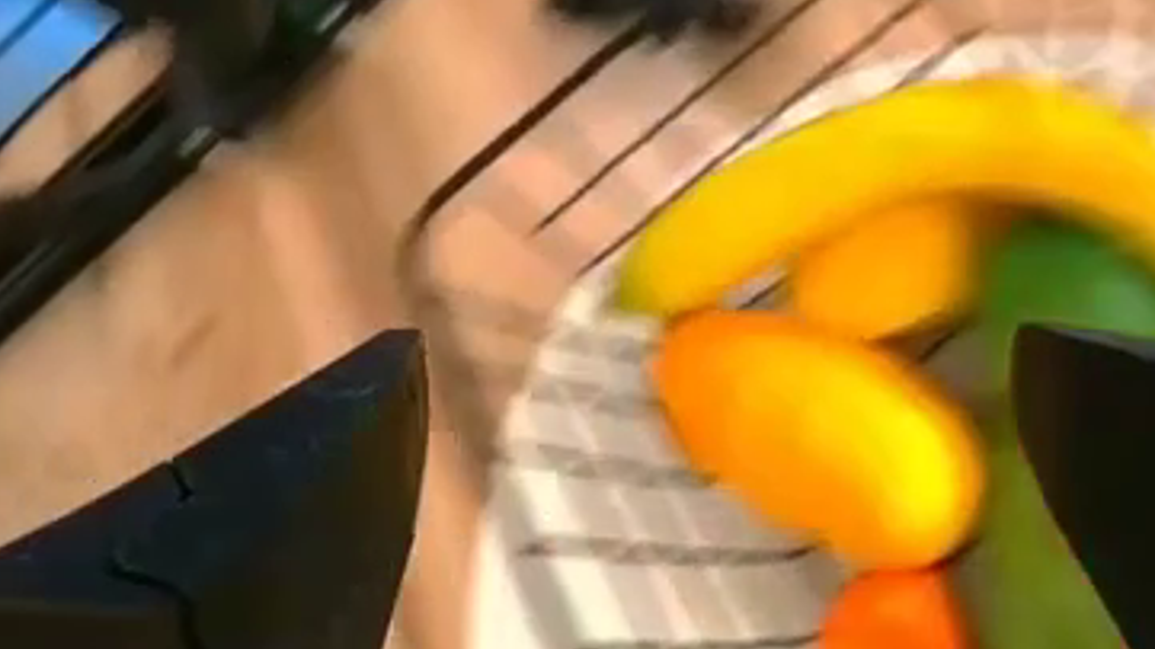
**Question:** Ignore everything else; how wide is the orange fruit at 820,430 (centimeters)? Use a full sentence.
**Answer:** The physical width of the orange fruit at 820,430 comes out to 5.9cm.

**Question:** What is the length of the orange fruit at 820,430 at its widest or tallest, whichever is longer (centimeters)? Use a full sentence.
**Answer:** The longest measurement of the orange fruit at 820,430 is around 11.0cm.

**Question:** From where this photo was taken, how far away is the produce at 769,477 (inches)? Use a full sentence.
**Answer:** The distance from the camera to the produce at 769,477 is 11.9in.

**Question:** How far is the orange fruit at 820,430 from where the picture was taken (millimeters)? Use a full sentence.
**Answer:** The z-distance from the camera to the orange fruit at 820,430 is 299mm.

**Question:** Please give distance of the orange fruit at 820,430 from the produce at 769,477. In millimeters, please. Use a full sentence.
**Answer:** Measured point to point, the orange fruit at 820,430 and the produce at 769,477 are 21mm apart.

